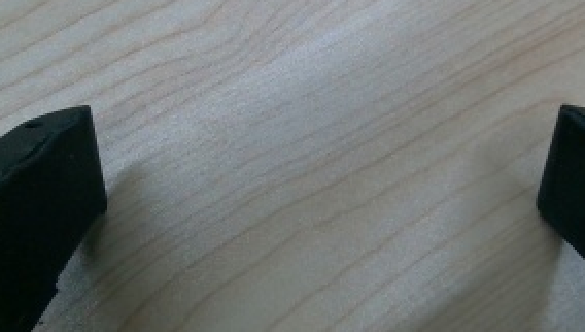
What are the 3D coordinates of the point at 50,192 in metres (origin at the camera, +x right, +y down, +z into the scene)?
(-0.038, 0.004, 0.070)

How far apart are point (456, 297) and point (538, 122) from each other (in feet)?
0.15

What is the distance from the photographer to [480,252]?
9.7 centimetres

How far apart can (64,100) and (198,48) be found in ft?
0.11

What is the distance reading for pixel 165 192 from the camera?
0.10 m

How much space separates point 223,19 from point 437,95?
0.189 feet

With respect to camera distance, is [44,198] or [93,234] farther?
[93,234]

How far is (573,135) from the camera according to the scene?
0.08 m

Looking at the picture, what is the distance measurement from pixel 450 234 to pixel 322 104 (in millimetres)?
41

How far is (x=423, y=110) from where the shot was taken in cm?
10.7

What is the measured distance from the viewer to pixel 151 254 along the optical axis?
0.10 m

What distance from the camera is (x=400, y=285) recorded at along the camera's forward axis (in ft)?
0.31

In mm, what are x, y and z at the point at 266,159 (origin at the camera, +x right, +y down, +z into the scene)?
(-6, -2, 102)

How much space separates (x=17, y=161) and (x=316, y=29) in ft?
0.25

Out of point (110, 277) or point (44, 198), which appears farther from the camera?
point (110, 277)

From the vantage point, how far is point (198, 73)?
10.9 centimetres

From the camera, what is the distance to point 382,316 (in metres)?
0.09

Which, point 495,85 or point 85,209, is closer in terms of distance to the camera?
point 85,209

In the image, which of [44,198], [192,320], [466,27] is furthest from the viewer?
[466,27]

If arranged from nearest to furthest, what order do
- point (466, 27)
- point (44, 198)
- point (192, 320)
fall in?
1. point (44, 198)
2. point (192, 320)
3. point (466, 27)

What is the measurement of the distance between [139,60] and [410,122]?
68 mm

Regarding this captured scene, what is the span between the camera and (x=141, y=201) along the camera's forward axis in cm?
9.9

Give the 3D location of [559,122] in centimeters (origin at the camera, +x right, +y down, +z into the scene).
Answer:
(4.8, -0.8, 8.0)
